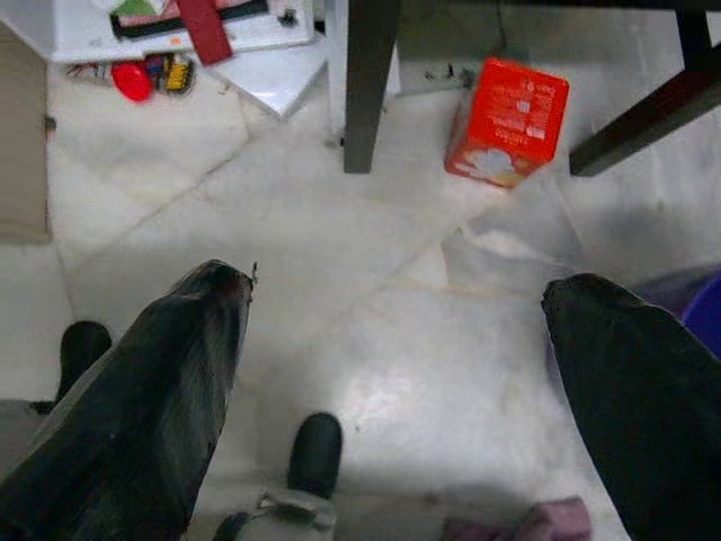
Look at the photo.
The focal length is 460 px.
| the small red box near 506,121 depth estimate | 56.4 centimeters |
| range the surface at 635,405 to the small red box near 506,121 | 55.1 centimeters |
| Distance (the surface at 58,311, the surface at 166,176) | 24.1 centimeters |
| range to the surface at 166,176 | 65.2 centimeters |
